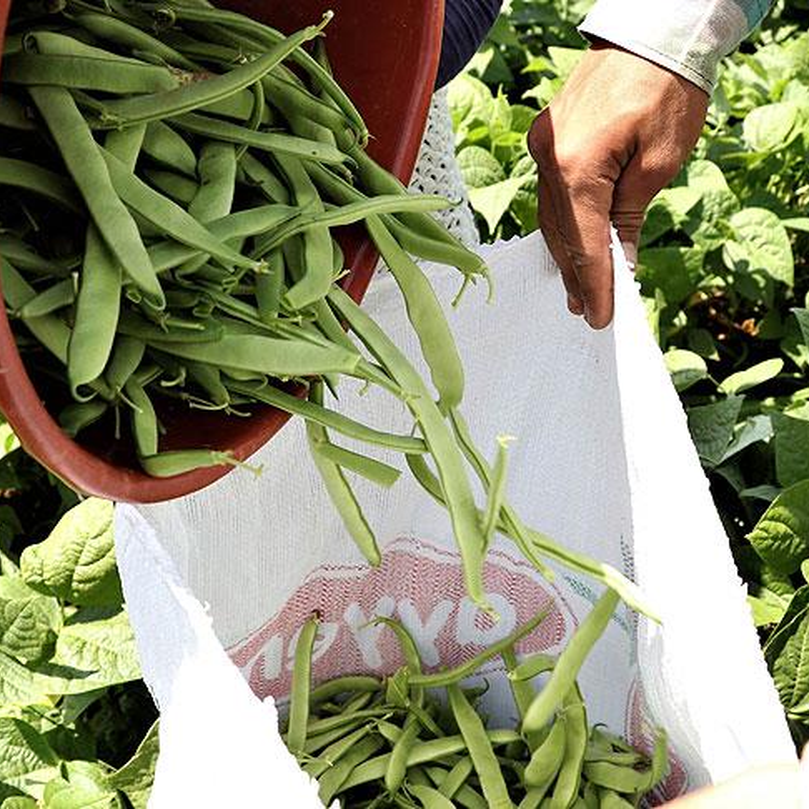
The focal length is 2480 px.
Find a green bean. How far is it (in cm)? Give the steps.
Pixel: (433, 441)
Edges: (337, 288), (490, 608)
Size in the image = sqrt((490 - 337)^2 + (608 - 288)^2) = 355 px
Real size ≈ 17.3 cm
Depth = focal length * real size / size in the image = 2480 * 17.3 / 355 = 120.9 cm
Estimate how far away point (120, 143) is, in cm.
116.1
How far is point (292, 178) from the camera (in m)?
1.23
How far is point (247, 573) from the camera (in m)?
1.38
